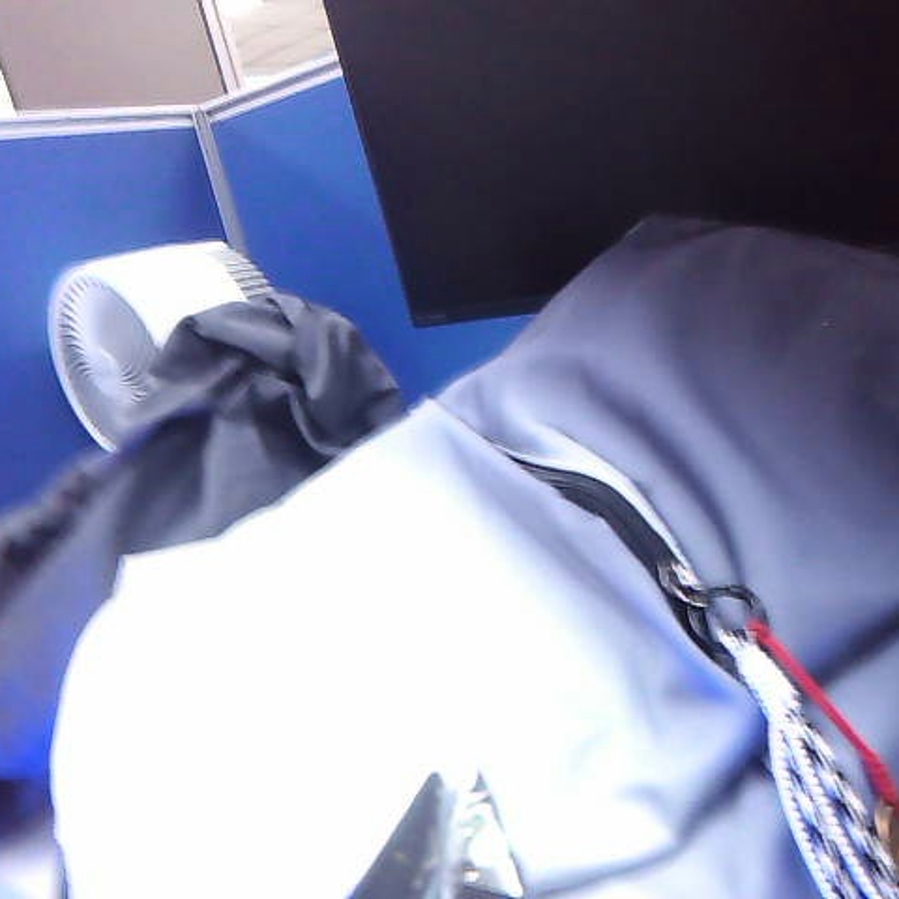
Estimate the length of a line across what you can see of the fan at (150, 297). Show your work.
Physical size ≈ 19.7 cm
Opposite edges: (63, 387), (206, 242)
Size in pixels = √((206 - 63)² + (387 - 242)²) = 204 px
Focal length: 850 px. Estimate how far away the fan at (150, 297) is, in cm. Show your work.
Depth = focal length × physical size / size in pixels = 850 × 19.7 / 204 = 82.1 cm
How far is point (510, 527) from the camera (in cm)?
34.1
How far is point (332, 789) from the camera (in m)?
0.30
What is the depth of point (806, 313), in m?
0.35
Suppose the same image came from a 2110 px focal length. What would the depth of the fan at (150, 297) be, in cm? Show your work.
Depth = focal length × physical size / size in pixels = 2110 × 19.7 / 204 = 203.8 cm
